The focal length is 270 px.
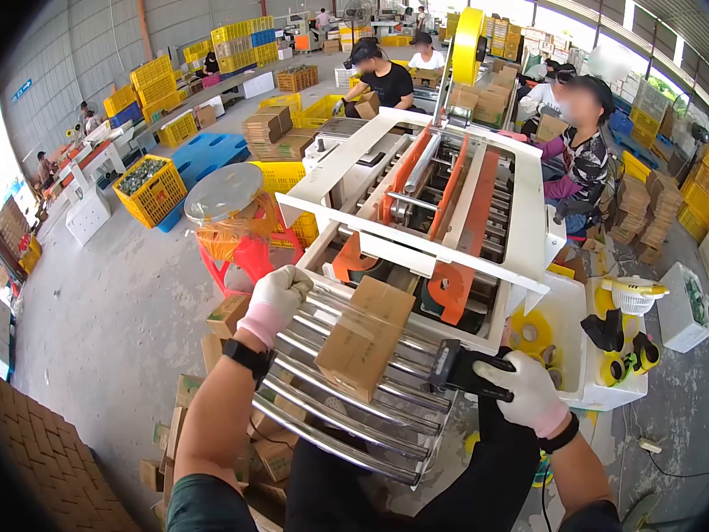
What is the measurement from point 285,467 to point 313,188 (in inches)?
32.66

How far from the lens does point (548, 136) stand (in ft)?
4.41

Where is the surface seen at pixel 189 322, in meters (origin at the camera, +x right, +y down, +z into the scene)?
(-0.892, 0.304, 1.241)

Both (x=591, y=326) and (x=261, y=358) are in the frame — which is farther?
(x=591, y=326)

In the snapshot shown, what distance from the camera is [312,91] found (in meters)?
3.47

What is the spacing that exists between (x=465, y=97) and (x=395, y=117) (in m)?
1.14

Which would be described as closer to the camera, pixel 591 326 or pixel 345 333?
pixel 345 333

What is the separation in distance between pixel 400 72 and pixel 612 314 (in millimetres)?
2385

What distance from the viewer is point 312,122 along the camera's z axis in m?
1.96

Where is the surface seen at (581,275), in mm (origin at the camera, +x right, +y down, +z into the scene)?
(1043, 52, 930)

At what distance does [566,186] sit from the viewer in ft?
3.11

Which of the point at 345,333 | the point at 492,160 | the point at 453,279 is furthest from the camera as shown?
the point at 492,160

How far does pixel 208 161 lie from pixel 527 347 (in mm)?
2649

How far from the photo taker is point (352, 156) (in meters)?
0.62

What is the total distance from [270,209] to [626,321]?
5.592 ft

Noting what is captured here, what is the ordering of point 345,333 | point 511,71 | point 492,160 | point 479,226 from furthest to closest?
point 511,71 > point 492,160 > point 479,226 > point 345,333

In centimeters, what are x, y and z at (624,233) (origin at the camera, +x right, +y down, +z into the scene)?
(203.9, -23.2, 127.1)

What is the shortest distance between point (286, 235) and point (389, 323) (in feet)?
3.29

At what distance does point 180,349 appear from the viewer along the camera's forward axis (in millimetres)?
1146

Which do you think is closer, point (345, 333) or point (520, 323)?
point (345, 333)

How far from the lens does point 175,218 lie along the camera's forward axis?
5.477ft

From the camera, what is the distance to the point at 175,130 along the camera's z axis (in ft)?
9.05

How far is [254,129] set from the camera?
5.056ft
